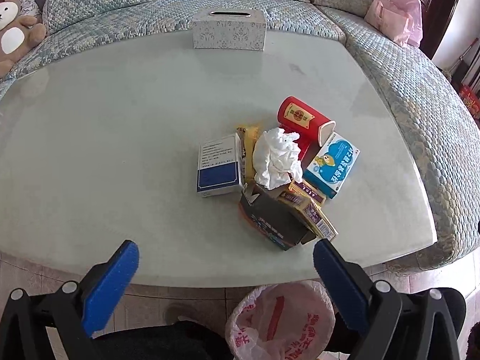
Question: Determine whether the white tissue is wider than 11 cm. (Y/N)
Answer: N

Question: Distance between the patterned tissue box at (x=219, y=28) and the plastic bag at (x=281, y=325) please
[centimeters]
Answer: 86.9 cm

